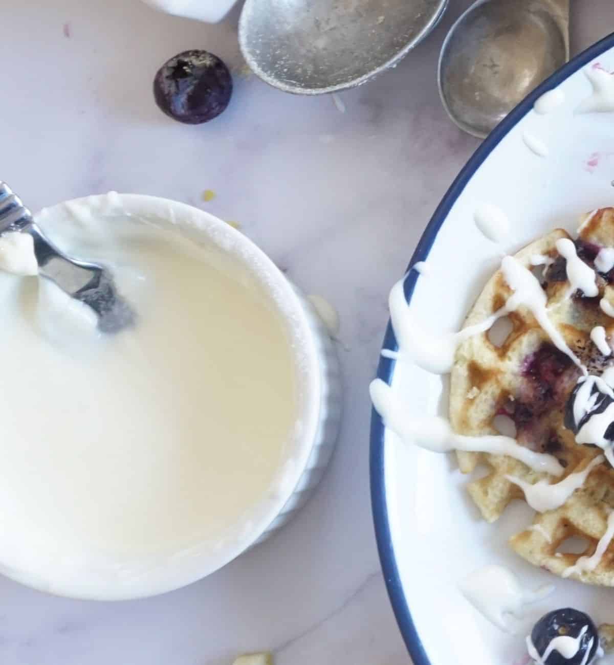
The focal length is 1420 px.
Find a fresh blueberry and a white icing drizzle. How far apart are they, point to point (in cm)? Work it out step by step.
Fresh blueberry: pixel (193, 87), depth ≈ 30.3 cm
White icing drizzle: pixel (447, 438), depth ≈ 27.6 cm
Offset in the image plane ≈ 8.9 cm
Depth offset = 30.3 - 27.6 = 2.7 cm
Distance = √(offset in the image plane² + depth offset²) = √(8.9² + 2.7²) = 9.3 cm
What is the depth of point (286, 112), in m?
0.31
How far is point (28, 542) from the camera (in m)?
0.29
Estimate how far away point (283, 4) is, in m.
0.30
